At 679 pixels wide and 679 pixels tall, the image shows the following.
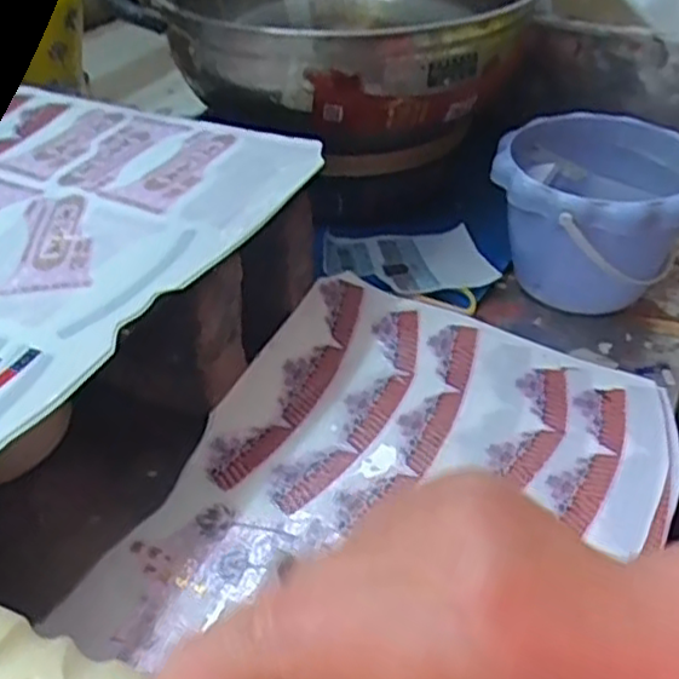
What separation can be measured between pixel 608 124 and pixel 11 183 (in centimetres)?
46.5

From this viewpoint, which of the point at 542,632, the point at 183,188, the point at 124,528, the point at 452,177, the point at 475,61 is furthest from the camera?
the point at 452,177

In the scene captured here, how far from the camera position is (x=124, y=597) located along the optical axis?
42.6 centimetres

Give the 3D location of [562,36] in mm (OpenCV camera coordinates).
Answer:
(219, -298, 765)

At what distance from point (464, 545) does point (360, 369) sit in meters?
0.402

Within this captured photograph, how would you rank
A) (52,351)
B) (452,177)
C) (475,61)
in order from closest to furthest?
1. (52,351)
2. (475,61)
3. (452,177)

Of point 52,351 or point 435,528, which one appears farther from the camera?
point 52,351

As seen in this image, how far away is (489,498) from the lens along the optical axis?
183 millimetres

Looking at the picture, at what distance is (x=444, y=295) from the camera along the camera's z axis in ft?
2.006

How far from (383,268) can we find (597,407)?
0.213 meters

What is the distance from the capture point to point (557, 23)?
29.59 inches

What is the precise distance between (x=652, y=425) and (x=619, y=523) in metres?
0.094

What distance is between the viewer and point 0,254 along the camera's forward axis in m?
0.455

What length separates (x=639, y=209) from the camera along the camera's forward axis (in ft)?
1.730

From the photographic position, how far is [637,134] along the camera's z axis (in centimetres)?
63.8

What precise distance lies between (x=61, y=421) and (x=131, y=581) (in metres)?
0.125

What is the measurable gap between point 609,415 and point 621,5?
433mm

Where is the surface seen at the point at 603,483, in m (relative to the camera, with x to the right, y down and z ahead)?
(0.166, 0.090, 0.491)

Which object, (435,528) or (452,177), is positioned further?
(452,177)

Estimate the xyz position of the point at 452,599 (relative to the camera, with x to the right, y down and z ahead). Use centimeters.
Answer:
(2.3, 5.3, 16.0)

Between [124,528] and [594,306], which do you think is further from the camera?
[594,306]

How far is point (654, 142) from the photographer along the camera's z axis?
632 millimetres

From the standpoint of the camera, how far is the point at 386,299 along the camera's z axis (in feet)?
2.016
